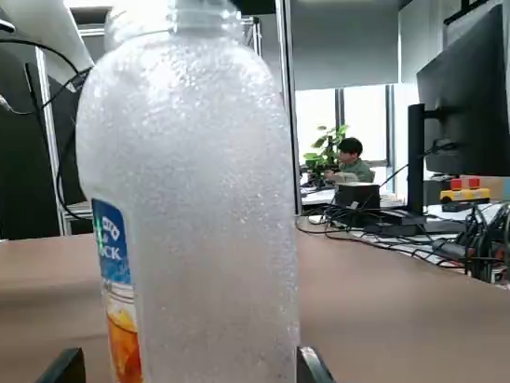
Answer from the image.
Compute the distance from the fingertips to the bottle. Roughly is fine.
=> 7 centimetres
